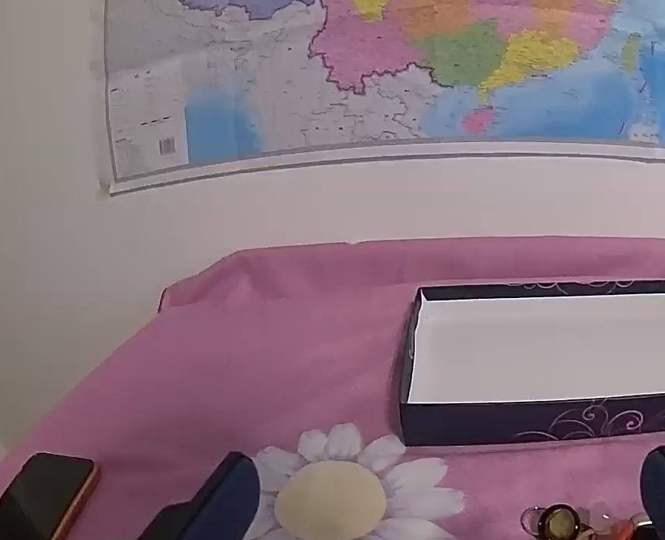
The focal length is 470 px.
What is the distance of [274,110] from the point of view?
0.54 meters

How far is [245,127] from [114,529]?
1.486ft

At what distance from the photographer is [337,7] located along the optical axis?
1.570 ft

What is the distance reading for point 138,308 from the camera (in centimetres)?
68.7

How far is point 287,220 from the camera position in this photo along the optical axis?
577 mm

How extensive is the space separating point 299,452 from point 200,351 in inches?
7.56

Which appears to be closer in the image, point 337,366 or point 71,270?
point 337,366

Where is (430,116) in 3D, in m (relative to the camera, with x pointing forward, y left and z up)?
(0.492, -0.101, 0.170)

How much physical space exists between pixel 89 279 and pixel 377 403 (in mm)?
581

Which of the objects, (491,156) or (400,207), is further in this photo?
(400,207)

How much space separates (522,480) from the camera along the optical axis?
0.23m

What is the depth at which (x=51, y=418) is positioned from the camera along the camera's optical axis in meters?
0.35

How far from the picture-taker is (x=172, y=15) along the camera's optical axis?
20.88 inches

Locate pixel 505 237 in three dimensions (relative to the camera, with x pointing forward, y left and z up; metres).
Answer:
(0.505, -0.192, 0.039)

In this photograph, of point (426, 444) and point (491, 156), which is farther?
point (491, 156)

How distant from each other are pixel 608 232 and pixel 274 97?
0.42 meters

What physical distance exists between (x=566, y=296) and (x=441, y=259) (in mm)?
153

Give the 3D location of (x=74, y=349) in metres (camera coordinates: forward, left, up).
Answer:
(0.765, 0.481, -0.125)

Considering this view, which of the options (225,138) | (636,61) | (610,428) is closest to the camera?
(610,428)

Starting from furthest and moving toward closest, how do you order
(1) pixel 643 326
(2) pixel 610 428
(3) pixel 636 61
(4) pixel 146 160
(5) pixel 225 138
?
(4) pixel 146 160, (5) pixel 225 138, (3) pixel 636 61, (1) pixel 643 326, (2) pixel 610 428

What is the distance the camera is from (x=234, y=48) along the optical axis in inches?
20.70

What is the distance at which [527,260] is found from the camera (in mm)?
486

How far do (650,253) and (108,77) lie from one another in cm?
74.1
